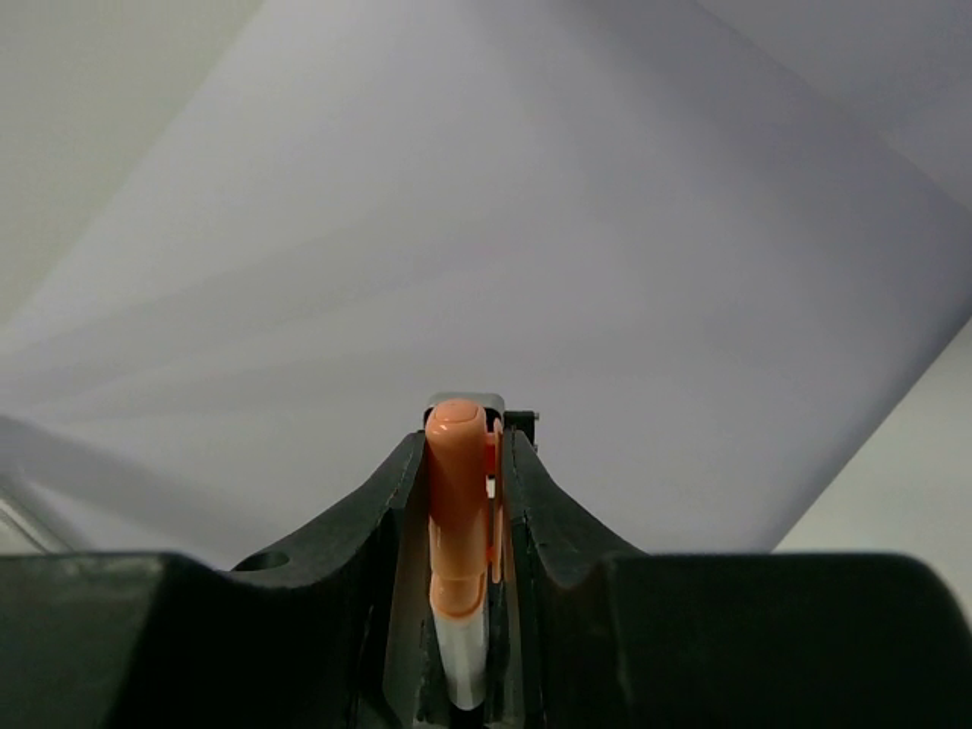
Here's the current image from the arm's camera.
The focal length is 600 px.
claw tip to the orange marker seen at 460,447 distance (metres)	0.014
